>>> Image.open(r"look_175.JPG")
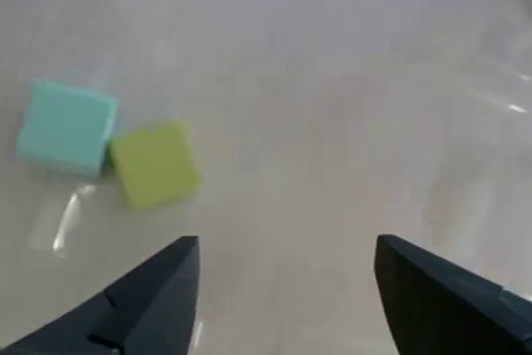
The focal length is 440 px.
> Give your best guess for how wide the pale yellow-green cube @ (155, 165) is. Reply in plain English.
The physical width of the pale yellow-green cube @ (155, 165) comes out to 3.2 cm.
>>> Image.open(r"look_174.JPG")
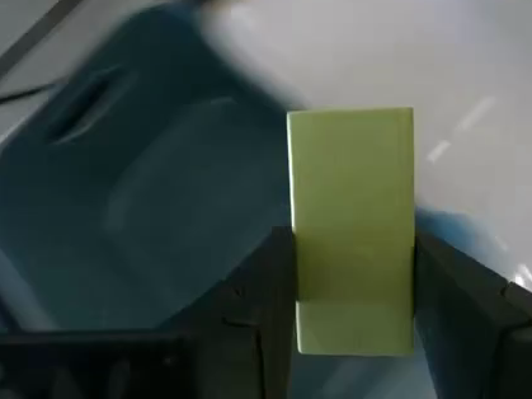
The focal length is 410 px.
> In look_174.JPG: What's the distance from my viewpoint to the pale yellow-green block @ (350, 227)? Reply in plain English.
From where the picture was taken, the pale yellow-green block @ (350, 227) is about 10.4 cm away.
